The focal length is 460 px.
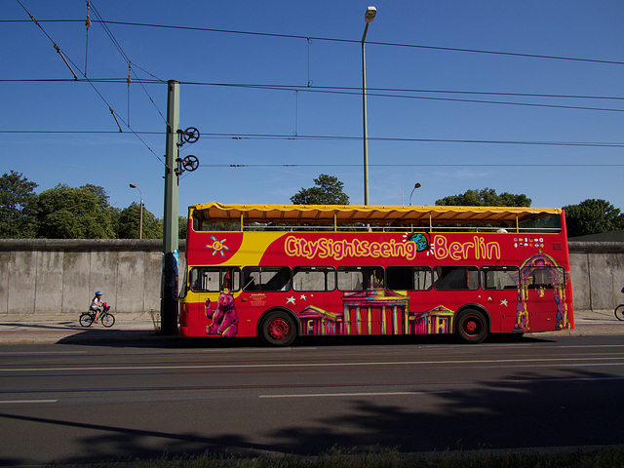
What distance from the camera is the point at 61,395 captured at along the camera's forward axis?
705 centimetres

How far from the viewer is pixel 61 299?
20203 mm

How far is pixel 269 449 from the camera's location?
15.3 ft

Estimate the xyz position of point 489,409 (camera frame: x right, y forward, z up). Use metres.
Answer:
(2.39, 6.15, -2.37)

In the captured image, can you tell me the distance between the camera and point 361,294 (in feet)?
42.5

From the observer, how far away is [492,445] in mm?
4789

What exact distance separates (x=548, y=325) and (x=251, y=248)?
890 cm

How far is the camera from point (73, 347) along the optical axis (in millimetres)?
13016

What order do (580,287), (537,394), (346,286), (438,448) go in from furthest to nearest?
(580,287), (346,286), (537,394), (438,448)

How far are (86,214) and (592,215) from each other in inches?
2887

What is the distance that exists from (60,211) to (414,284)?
55.0 meters

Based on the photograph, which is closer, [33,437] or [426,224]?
[33,437]

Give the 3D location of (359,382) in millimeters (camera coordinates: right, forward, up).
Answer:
(812, 7855, -2552)

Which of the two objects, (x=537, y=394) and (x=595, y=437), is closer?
(x=595, y=437)

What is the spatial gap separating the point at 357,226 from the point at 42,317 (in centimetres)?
1440

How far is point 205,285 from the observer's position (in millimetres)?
12664

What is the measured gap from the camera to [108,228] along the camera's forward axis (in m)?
61.8

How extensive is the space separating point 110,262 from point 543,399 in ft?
60.9

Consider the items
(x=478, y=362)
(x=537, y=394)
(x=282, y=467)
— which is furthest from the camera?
(x=478, y=362)

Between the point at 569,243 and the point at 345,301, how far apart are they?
1407 cm

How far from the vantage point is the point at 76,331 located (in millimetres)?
16094

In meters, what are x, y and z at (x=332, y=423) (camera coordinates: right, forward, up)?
(0.26, 5.57, -2.31)

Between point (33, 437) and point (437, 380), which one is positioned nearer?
point (33, 437)
